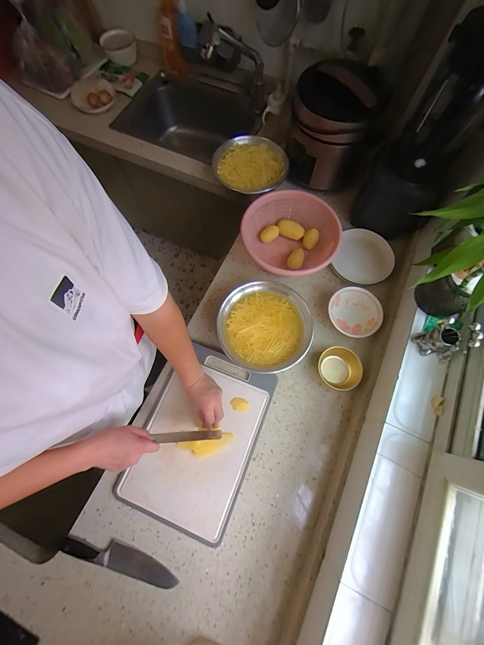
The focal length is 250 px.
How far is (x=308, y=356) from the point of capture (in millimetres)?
730

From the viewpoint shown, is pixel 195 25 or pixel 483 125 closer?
pixel 483 125

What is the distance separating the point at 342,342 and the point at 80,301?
65.7 centimetres

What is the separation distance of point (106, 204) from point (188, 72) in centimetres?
112.3

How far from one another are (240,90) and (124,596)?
160.0cm

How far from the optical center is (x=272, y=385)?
2.279 ft

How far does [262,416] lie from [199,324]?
1.046 ft

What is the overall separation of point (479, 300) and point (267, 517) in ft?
2.071

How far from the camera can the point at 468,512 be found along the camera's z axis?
1.474 feet

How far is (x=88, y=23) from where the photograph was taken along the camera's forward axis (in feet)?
3.303

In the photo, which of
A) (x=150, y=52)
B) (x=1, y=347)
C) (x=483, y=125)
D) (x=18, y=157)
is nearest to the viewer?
(x=18, y=157)

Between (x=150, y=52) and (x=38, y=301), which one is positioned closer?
(x=38, y=301)

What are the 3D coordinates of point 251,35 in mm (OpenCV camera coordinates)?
(32, -931, 819)

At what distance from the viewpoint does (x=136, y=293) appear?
379mm

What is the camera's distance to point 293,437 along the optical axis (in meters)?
0.664

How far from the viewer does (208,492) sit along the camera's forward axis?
2.037 feet

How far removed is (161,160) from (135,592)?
1268 millimetres

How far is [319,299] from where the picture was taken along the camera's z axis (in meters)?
0.788

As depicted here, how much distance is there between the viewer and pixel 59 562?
22.93 inches

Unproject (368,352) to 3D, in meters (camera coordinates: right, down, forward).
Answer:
(0.365, 0.086, 0.731)

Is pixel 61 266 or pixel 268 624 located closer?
pixel 61 266

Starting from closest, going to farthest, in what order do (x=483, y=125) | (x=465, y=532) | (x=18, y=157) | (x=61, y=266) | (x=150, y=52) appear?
(x=18, y=157) < (x=61, y=266) < (x=465, y=532) < (x=483, y=125) < (x=150, y=52)

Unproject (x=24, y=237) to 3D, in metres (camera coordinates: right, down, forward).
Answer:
(-0.183, -0.072, 0.213)
